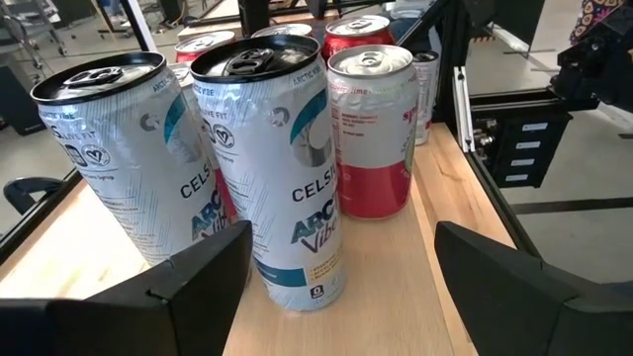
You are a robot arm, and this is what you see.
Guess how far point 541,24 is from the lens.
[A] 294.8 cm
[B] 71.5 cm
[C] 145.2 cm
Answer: [A]
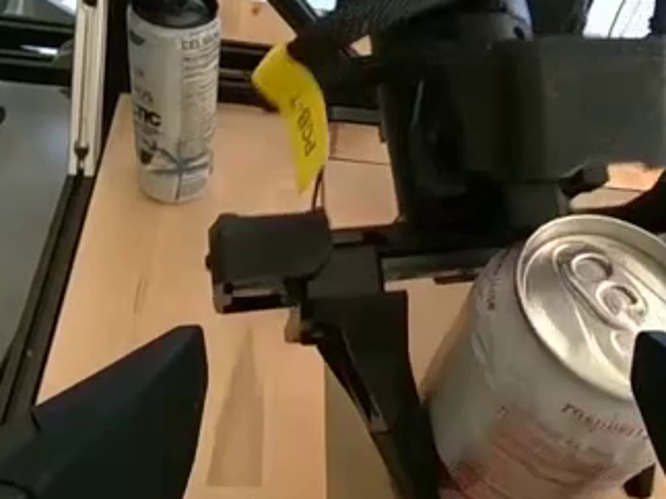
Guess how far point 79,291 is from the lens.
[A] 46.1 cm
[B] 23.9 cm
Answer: [A]
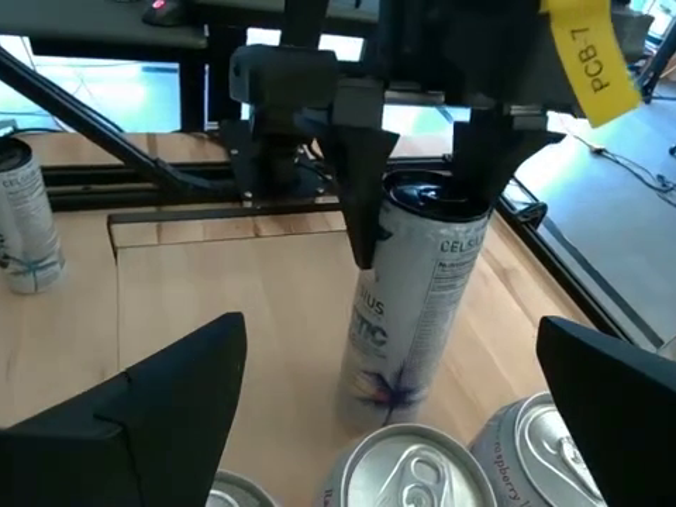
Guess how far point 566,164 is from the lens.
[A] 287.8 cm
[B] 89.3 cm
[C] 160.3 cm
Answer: [A]
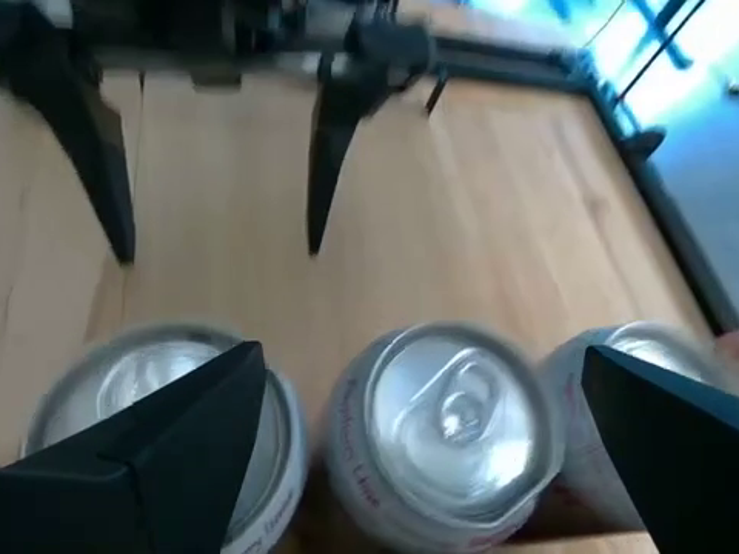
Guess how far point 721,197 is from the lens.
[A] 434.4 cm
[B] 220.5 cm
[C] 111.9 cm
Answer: [B]
